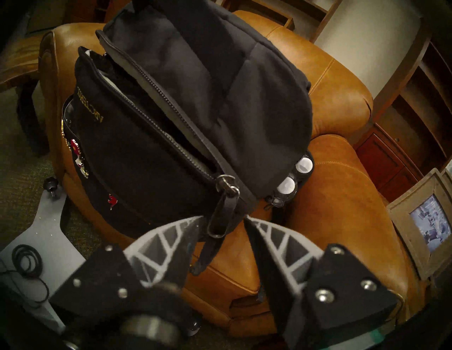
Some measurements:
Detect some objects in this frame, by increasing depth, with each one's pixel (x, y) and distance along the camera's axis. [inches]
brown leather armchair: [339, 203], 12.2 in
wooden bookshelf: [323, 16], 41.8 in

